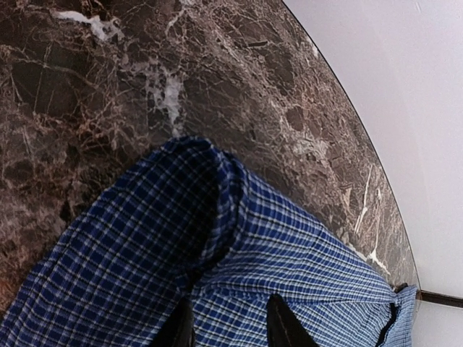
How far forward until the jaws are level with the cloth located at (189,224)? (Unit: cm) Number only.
1.9
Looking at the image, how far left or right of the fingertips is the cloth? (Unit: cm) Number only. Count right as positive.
-1.7
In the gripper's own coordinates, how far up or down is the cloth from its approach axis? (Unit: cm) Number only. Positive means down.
-2.9
